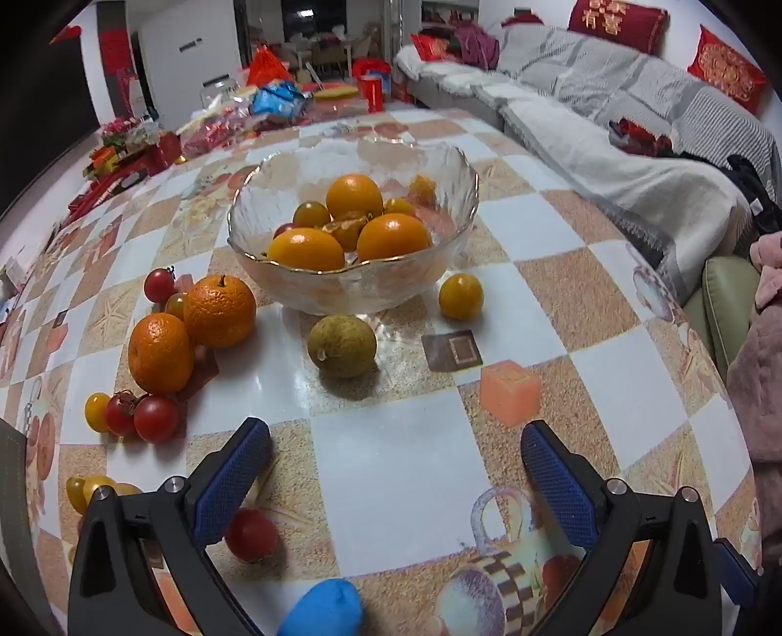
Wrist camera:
### If fog creeps into the image from the bottom edge, which of the tan round fruit at [340, 345] or the red cherry tomato at [250, 535] is swallowed first?
the red cherry tomato

### Sweeping a ruler's edge bottom-to-top across the picture, which object does it meet first, the tan round fruit at [340, 345] or the red cherry tomato at [250, 535]?
the red cherry tomato

